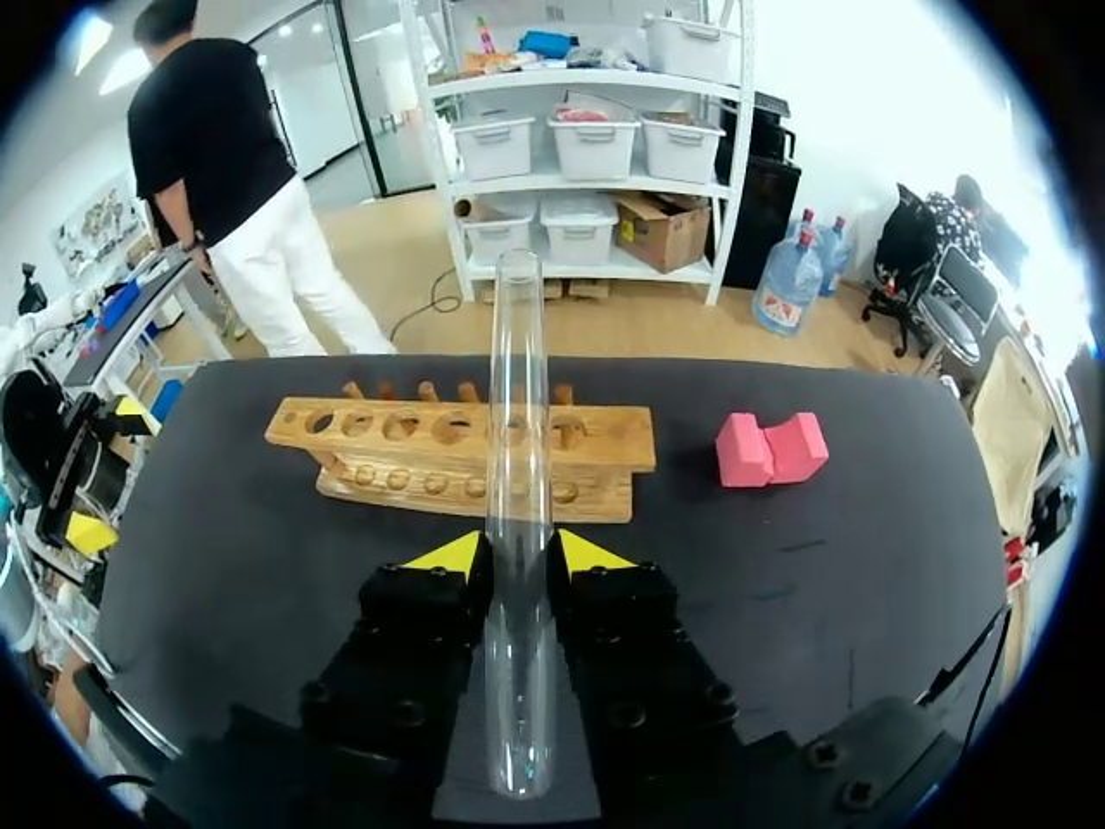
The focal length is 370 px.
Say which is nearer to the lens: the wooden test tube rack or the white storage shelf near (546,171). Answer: the wooden test tube rack
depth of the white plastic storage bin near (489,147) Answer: 1063 mm
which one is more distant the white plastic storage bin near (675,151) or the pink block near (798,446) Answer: the white plastic storage bin
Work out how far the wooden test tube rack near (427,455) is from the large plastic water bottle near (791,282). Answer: 1587 mm
